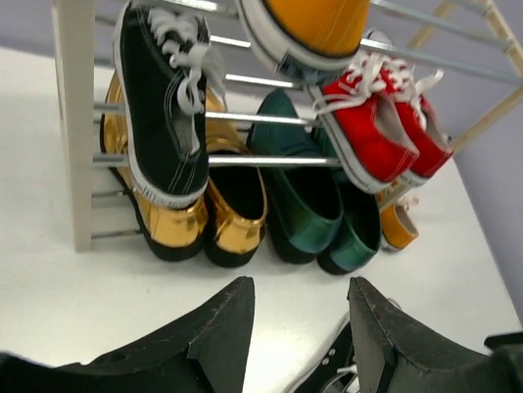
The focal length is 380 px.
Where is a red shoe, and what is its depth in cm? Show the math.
Pixel: (356, 107)
Edges: (331, 141), (396, 109)
Span in the image = √((396 − 331)² + (141 − 109)²) = 72 px
True span ≈ 8.4 cm
Depth = focal length × true span ÷ span in the image = 380 × 8.4 ÷ 72 = 44.3 cm
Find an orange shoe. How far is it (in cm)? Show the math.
Pixel: (308, 39)
Edges: (251, 42), (359, 42)
Span in the image = 359 − 251 = 108 px
True span ≈ 6.1 cm
Depth = focal length × true span ÷ span in the image = 380 × 6.1 ÷ 108 = 21.5 cm
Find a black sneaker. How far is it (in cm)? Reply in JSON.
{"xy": [323, 391], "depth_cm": 46.5}
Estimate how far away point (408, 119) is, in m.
0.47
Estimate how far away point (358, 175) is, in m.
0.45
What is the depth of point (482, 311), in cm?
76.4
